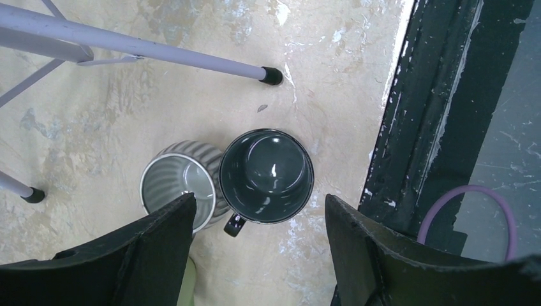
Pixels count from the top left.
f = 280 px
**In this photo, which edge of the striped grey mug at <181, 171> faces toward the glossy dark mug at <265, 176>: left or right?**
Right.

**To centre the striped grey mug at <181, 171> in the next shot, should the wrist yaw right or left?**
Left.

